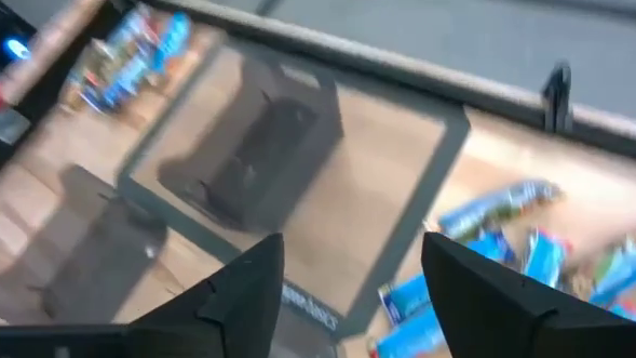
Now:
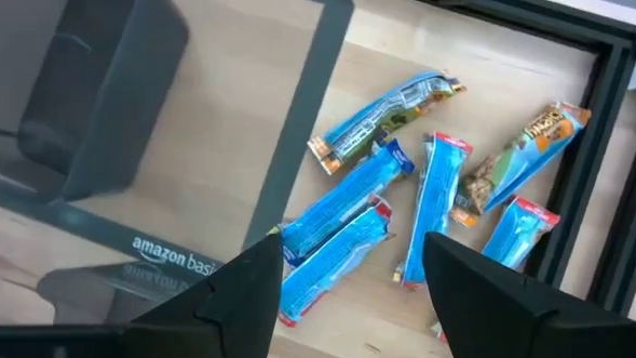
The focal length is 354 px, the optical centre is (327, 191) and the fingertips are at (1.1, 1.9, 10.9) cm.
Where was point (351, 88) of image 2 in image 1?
[464, 186]
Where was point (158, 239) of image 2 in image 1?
[291, 283]
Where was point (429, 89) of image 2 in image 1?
[533, 193]
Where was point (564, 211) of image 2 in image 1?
out of view
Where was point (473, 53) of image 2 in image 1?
[574, 171]
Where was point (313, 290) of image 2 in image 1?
[413, 349]
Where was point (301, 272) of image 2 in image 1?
[404, 330]
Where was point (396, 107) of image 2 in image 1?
[503, 204]
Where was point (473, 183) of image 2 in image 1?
[574, 276]
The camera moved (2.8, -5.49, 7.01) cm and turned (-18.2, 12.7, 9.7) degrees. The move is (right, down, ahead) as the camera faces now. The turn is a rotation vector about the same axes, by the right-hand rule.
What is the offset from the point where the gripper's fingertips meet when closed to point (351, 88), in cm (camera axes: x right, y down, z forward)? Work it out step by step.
In image 1: (464, 186)
Lens distortion: small
Without the rotation = (464, 186) rotated by (18.2, -12.7, -9.7) degrees = (373, 56)
Disparity in y = 56 - 88 = -32 px
Pixels from centre = 56 - 191 = -135 px
Depth = (focal length × move down - pixels from centre × move ahead) / disparity = (354 × (-5.49) - (-135) × 7.01) / (-32) = (-1943.46 - (-946.35)) / (-32) = -997.11 / (-32) = 31.2 cm
Right of the camera = (x - centre x) × depth / focal length = (351 - 327) × 31.2 / 354 = 2.1 cm
Down from the camera = (y - centre y) × depth / focal length = (88 - 191) × 31.2 / 354 = -9.1 cm
Offset = (right, down, depth) - fingertips = (2.1, -9.1, 31.2) - (1.1, 1.9, 10.9) = (1.0, -11.0, 20.3) cm
Is that point where the fingertips would close? no
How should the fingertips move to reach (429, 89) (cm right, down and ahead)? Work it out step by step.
In image 1: (533, 193)
Lens distortion: small
Without the rotation = (533, 193) rotated by (18.2, -12.7, -9.7) degrees = (436, 54)
Disparity in y = 54 - 89 = -35 px
Pixels from centre = 54 - 191 = -137 px
Depth = (focal length × move down - pixels from centre × move ahead) / disparity = (354 × (-5.49) - (-137) × 7.01) / (-35) = (-1943.46 - (-960.37)) / (-35) = -983.09 / (-35) = 28.1 cm
Right of the camera = (x - centre x) × depth / focal length = (429 - 327) × 28.1 / 354 = 8.1 cm
Down from the camera = (y - centre y) × depth / focal length = (89 - 191) × 28.1 / 354 = -8.1 cm
Offset = (right, down, depth) - fingertips = (8.1, -8.1, 28.1) - (1.1, 1.9, 10.9) = (7.0, -10.0, 17.2) cm
Is that point where the fingertips would close? no
